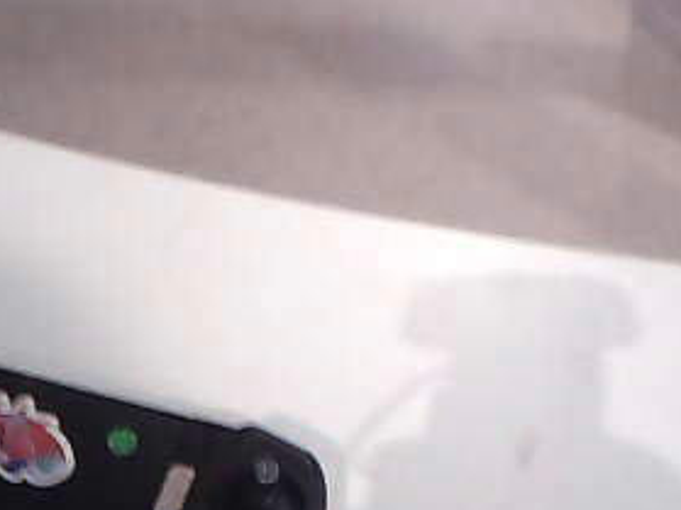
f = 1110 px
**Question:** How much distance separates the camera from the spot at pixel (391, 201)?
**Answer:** 153 cm.

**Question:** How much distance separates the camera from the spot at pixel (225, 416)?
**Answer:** 44 cm.

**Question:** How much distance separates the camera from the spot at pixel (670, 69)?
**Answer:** 182 cm.

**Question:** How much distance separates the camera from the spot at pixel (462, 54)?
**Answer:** 180 cm.

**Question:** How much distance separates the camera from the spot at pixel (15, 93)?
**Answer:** 162 cm.

